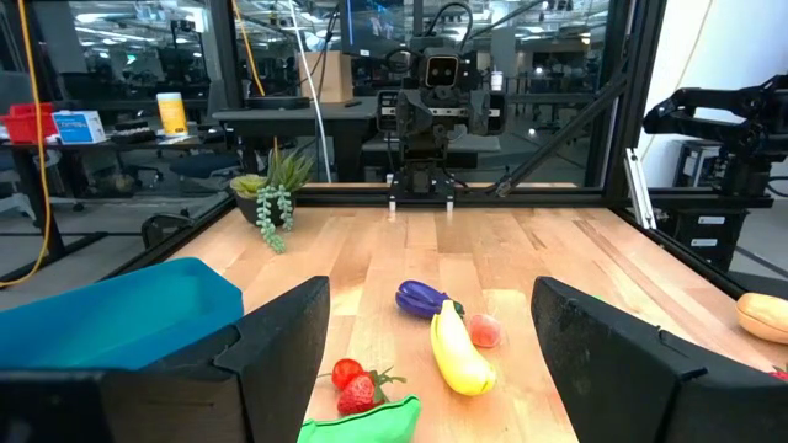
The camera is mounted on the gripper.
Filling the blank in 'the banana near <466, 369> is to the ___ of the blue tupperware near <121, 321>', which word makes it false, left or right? Left.
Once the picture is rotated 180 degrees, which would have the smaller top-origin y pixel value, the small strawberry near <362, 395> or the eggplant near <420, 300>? The small strawberry.
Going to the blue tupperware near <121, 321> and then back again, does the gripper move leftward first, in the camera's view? Yes.
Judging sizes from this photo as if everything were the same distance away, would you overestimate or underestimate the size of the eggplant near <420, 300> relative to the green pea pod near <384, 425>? Underestimate.
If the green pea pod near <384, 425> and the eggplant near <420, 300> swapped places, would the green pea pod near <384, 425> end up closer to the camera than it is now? No.
